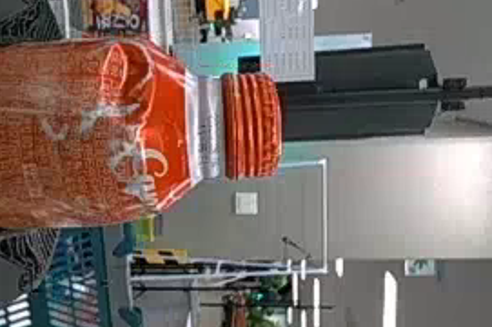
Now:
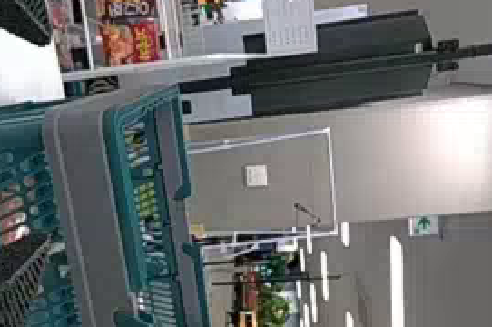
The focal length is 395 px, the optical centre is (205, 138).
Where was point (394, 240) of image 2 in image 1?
[390, 276]
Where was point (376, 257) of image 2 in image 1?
[371, 292]
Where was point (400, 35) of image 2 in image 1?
[404, 69]
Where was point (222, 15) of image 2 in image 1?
[231, 32]
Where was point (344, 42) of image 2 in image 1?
[345, 72]
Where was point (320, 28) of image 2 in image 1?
[320, 55]
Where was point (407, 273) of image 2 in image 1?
[400, 313]
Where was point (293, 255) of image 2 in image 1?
[286, 279]
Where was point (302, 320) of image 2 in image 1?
out of view
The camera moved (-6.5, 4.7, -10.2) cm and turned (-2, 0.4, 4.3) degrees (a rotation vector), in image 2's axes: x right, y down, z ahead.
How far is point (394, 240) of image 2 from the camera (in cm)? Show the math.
In image 1: (390, 276)
Lens distortion: small
Without the rotation = (390, 276) rotated by (2, -0.4, -4.3) degrees = (394, 246)
Disparity in y = 246 - 240 = 6 px, too small to triangulate
Depth ≈ 420.8 cm
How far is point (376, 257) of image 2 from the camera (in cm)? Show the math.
In image 1: (371, 292)
Lens distortion: small
Without the rotation = (371, 292) rotated by (2, -0.4, -4.3) degrees = (376, 263)
Disparity in y = 263 - 257 = 6 px, too small to triangulate
Depth ≈ 486.9 cm
